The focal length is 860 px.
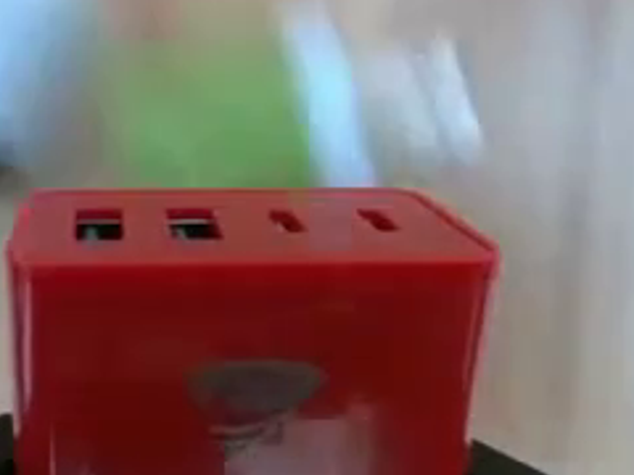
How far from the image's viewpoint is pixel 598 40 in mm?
154

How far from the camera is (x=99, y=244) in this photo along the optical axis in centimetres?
7.8

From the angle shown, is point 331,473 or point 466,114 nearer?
point 331,473

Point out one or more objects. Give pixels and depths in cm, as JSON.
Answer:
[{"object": "red block", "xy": [246, 463], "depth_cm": 8.0}]

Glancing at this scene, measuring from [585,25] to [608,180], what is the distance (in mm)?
26

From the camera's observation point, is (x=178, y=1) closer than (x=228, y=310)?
No

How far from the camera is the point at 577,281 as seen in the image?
15.5 cm

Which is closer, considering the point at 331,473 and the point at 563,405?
the point at 331,473

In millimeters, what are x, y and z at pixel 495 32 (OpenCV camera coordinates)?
(28, -33, 153)

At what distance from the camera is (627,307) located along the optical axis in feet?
0.509

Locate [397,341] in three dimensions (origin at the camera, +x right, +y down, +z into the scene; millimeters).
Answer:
(7, 10, 80)

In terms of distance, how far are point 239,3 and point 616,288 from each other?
0.080 metres

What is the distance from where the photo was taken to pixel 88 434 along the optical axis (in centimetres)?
7.6

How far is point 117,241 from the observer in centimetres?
7.9

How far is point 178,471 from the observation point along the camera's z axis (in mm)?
78

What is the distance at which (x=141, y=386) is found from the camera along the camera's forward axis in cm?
7.6

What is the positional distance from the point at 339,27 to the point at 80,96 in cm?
4.6
